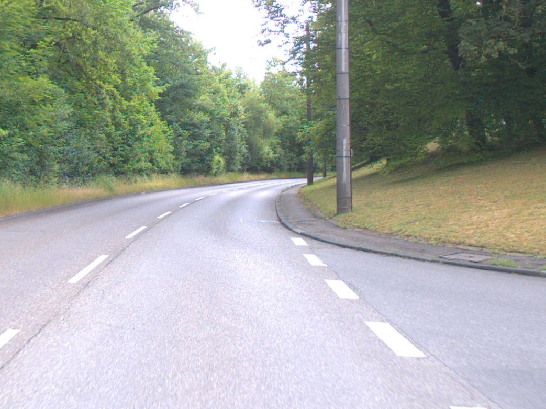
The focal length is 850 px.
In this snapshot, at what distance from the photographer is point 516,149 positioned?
27.5 m

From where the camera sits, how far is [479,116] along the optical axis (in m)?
28.1

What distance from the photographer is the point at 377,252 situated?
14.9m

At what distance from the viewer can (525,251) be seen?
1352 centimetres

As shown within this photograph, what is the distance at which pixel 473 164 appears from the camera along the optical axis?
92.9ft

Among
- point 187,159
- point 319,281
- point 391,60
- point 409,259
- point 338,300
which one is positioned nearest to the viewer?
point 338,300

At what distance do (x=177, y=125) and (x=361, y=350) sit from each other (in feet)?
180

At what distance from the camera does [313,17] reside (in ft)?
84.6

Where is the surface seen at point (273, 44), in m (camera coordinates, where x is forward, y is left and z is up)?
(28.33, -0.01, 5.13)

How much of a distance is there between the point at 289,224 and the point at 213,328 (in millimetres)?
12531

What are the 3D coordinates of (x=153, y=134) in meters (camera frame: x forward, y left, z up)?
(51.03, 7.25, 4.03)

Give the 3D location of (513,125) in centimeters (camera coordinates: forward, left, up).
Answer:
(3250, -899, 283)

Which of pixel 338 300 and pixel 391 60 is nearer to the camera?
pixel 338 300

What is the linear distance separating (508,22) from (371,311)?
54.2ft

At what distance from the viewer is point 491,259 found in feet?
43.4

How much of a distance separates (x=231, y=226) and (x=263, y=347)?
43.8ft

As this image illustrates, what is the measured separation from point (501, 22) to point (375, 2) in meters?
4.60

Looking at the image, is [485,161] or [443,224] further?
[485,161]

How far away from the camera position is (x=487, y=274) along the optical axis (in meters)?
12.3

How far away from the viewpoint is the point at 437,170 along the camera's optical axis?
29997 millimetres

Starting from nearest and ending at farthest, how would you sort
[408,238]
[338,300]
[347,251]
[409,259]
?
1. [338,300]
2. [409,259]
3. [347,251]
4. [408,238]

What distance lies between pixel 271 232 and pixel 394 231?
9.91ft
